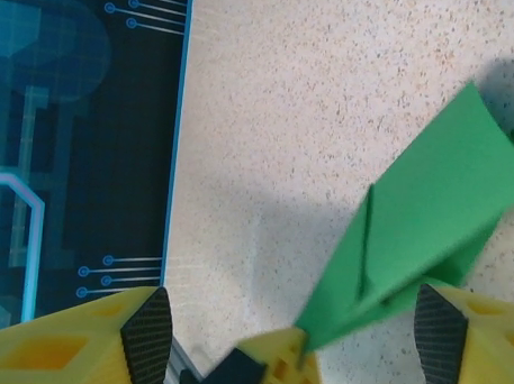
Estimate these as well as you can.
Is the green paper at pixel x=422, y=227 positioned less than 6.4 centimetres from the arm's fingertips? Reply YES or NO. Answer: NO
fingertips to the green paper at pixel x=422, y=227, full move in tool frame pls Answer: right 6.8 centimetres, down 6.7 centimetres, forward 11.7 centimetres
